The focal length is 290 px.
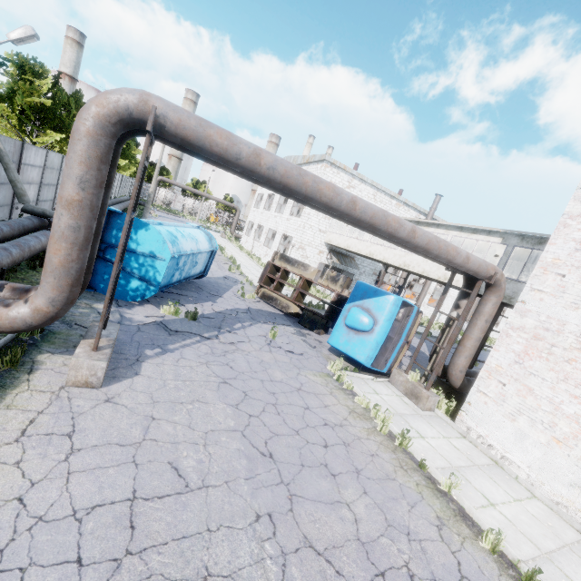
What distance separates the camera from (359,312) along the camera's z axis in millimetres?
10656

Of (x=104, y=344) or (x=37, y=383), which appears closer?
(x=37, y=383)

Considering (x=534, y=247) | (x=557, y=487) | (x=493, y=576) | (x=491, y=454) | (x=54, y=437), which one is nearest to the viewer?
(x=54, y=437)

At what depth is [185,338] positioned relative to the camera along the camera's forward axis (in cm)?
885

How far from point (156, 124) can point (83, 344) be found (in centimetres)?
434

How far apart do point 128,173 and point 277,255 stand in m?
69.9

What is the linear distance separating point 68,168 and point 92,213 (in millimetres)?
723

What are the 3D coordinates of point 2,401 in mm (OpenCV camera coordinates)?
(-4558, 1759, 4594)

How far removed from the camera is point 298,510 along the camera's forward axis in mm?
4613

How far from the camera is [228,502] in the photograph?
14.2ft

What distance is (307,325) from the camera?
1440cm

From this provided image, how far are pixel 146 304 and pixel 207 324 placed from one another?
2157mm

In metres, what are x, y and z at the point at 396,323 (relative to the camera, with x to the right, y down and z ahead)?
(4.13, 1.29, 11.34)

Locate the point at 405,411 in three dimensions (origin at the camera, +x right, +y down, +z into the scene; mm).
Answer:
(3712, 3918, 9391)

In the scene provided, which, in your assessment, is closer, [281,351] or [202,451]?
[202,451]

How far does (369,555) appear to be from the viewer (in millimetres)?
4328

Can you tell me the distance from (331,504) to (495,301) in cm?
860

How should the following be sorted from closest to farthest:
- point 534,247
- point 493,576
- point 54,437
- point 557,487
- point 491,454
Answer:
point 54,437 < point 493,576 < point 557,487 < point 491,454 < point 534,247

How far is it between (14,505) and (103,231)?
7724mm

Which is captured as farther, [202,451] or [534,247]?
[534,247]

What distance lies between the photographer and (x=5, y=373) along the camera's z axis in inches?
203

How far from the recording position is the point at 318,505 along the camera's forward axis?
484 centimetres

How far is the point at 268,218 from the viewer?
114ft
